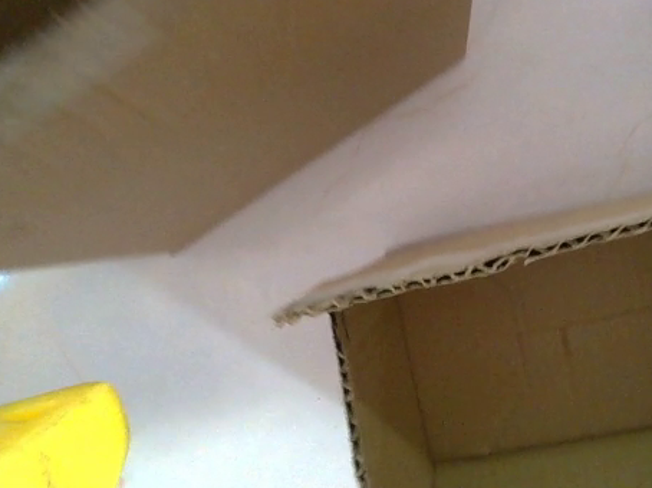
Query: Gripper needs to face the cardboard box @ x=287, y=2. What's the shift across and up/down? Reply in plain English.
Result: Pointing the fingers straight at the cardboard box @ x=287, y=2 calls for a shift of 3.6 centimeters left and 5.2 centimeters up.
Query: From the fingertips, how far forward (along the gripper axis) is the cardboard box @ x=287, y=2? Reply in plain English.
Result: In the gripper's forward direction, the gap from the tips to the cardboard box @ x=287, y=2 measures 11.4 centimeters.
